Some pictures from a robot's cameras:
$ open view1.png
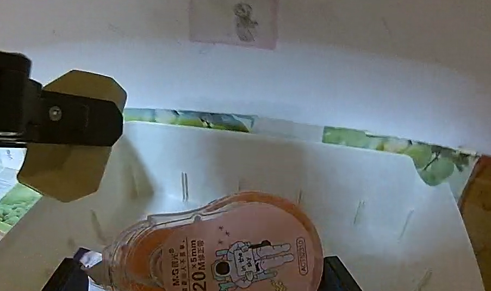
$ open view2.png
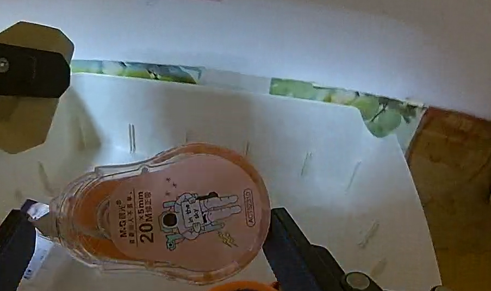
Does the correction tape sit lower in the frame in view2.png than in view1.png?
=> no
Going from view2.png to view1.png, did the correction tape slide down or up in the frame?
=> down
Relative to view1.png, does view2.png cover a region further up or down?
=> down
